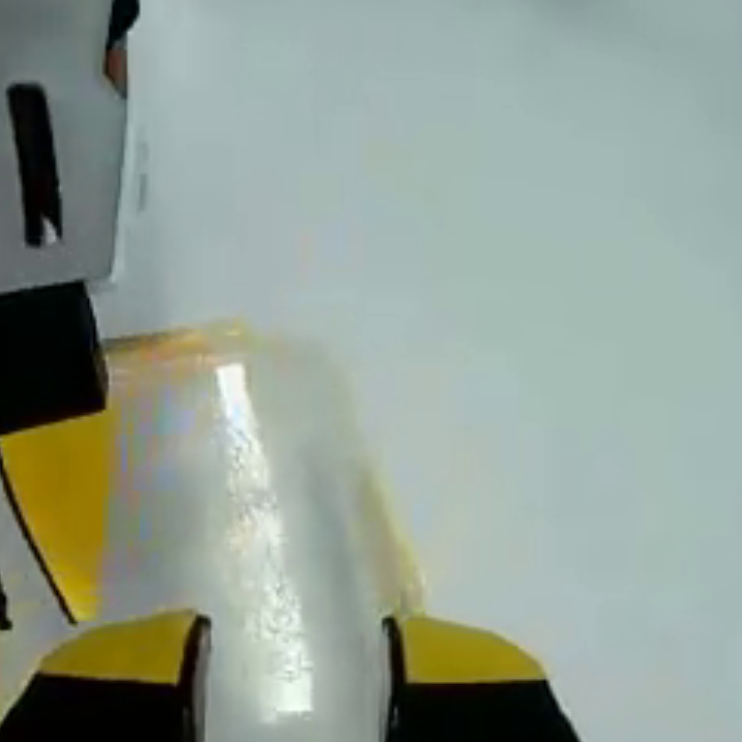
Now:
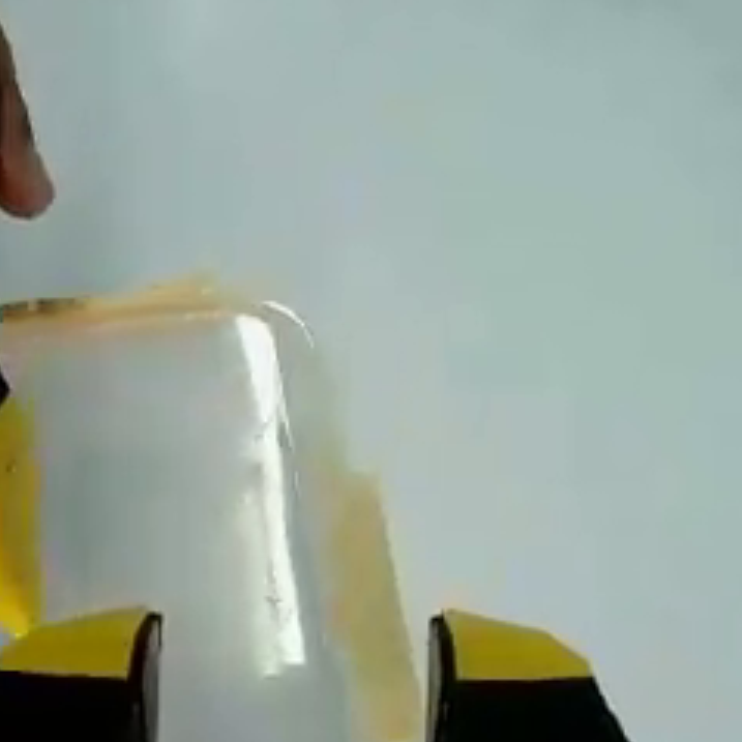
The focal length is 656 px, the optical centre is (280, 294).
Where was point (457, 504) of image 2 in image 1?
[471, 519]
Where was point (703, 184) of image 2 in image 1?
[680, 218]
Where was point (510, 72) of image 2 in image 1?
[496, 122]
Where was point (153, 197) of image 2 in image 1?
[170, 245]
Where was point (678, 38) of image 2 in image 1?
[651, 81]
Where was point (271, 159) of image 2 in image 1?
[279, 209]
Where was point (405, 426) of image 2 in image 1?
[418, 451]
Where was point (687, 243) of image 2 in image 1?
[668, 274]
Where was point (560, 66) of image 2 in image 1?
[542, 114]
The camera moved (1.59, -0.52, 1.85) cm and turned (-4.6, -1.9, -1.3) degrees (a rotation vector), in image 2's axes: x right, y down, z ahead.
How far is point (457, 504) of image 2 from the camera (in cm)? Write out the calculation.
Match in image 1: (471, 519)
Lens distortion: too large to triangulate
Depth by eye ≈ 21.1 cm
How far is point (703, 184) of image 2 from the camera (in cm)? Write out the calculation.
Match in image 1: (680, 218)
Lens distortion: too large to triangulate
Depth by eye ≈ 30.0 cm
